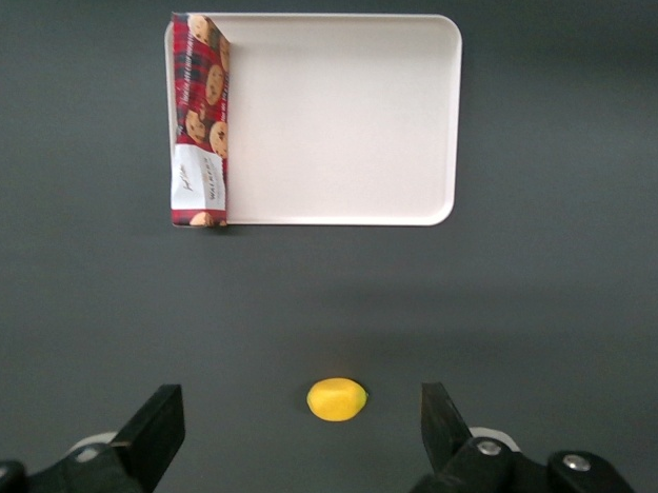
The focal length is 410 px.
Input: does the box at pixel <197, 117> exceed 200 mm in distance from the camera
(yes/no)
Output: yes
